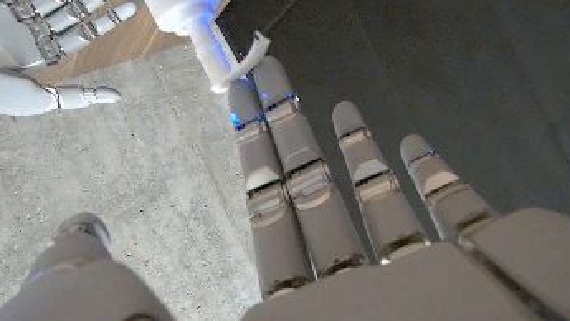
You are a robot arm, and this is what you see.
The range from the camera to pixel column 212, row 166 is 108.9 cm.
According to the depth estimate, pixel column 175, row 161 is 104.2 cm from the camera.
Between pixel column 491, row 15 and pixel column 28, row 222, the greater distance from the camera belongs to pixel column 28, row 222.
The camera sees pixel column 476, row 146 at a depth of 61.7 cm.
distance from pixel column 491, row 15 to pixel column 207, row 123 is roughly 80.6 cm
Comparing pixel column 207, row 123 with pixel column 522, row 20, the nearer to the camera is pixel column 522, row 20.
